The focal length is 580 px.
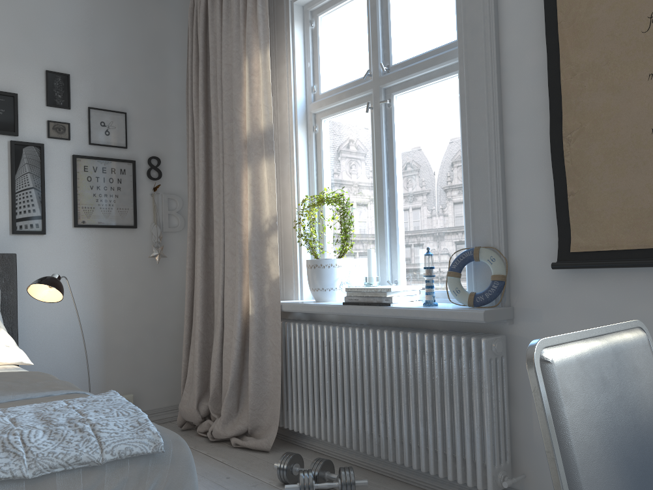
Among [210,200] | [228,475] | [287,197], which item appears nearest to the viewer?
[228,475]

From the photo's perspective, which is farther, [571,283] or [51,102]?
[51,102]

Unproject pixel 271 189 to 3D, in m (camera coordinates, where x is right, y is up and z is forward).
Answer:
(-0.28, 0.28, 2.89)

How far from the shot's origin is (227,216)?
3.12 metres

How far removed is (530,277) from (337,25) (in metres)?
1.72

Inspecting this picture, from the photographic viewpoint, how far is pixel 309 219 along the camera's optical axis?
3.11 m

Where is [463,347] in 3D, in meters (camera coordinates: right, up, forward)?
(0.50, -0.37, 2.09)

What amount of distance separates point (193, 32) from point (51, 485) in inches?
115

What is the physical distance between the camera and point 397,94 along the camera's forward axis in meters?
2.68

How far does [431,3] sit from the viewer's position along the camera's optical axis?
255 centimetres

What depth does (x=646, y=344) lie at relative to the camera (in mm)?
1067

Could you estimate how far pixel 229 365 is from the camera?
10.1 feet

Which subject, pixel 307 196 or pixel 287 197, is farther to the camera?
pixel 287 197

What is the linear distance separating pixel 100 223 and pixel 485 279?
2.29 metres

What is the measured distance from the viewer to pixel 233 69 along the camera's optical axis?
3064mm

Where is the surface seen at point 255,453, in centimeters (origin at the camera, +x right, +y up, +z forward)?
(-36, -105, 288)

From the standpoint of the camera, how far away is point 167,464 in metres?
1.32

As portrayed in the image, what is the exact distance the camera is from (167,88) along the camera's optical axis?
12.2ft

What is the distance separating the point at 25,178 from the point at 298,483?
2.19 metres

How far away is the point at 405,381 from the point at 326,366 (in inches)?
18.9

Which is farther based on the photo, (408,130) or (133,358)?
(133,358)

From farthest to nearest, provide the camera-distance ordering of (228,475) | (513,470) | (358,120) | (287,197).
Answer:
1. (287,197)
2. (358,120)
3. (228,475)
4. (513,470)

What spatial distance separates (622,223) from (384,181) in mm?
1144
